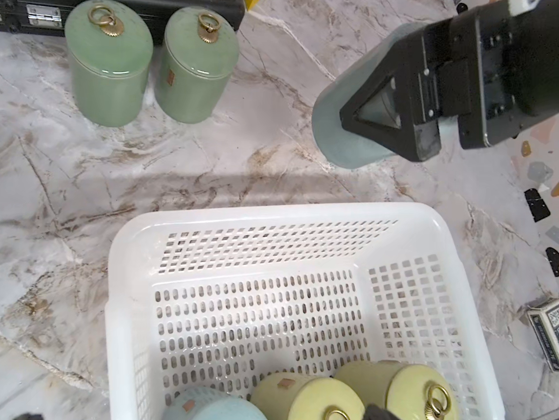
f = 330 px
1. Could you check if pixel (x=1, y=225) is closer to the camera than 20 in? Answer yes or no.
Yes.
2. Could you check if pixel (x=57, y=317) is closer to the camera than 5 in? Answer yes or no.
No.
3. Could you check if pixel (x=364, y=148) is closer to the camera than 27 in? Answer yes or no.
Yes.
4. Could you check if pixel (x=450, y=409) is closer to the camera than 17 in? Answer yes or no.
Yes.
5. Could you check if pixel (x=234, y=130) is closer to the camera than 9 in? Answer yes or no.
No.
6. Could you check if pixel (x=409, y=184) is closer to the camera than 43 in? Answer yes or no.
Yes.
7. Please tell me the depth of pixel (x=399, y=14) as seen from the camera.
The distance between the camera and pixel (x=399, y=14) comes out to 26.7 in.
